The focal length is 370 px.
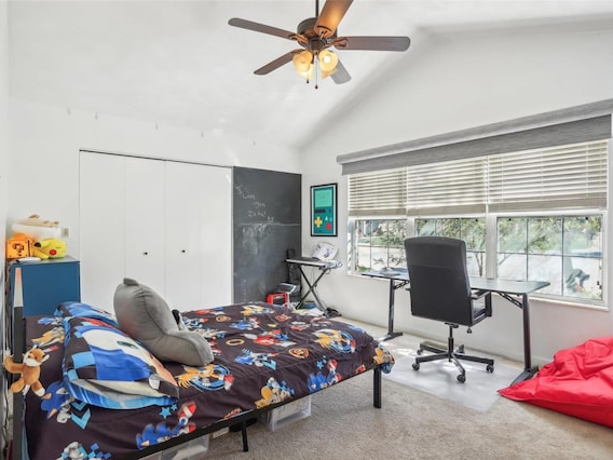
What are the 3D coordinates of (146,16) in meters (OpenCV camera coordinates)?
(-1.27, -1.69, 2.89)

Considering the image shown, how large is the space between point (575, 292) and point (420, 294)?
1371 millimetres

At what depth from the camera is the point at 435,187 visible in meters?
4.10

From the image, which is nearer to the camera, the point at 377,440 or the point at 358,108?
the point at 377,440

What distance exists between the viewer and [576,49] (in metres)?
3.09

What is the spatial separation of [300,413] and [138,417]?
1147 millimetres

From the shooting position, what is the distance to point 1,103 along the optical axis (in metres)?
2.07

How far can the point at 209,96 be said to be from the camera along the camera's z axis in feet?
13.2

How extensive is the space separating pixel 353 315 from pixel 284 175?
7.41 feet

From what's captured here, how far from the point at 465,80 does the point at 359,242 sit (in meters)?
2.30

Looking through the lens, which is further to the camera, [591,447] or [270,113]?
[270,113]

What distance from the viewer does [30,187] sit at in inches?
134

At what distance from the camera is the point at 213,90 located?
12.9 ft

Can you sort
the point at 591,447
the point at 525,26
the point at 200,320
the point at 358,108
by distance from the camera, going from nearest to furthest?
the point at 591,447 < the point at 200,320 < the point at 525,26 < the point at 358,108

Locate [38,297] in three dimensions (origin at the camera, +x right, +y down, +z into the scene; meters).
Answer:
(-2.10, 0.53, 2.83)

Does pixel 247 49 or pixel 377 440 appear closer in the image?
pixel 377 440

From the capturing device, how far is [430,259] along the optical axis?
9.88 feet

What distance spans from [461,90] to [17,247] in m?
4.34

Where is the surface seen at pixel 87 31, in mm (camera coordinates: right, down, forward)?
(-1742, -1578, 2885)

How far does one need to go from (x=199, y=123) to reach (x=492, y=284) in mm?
3648

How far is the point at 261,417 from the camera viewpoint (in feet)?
7.37

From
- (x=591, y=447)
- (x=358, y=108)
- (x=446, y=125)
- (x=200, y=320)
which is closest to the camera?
(x=591, y=447)

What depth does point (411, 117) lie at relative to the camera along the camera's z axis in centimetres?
424
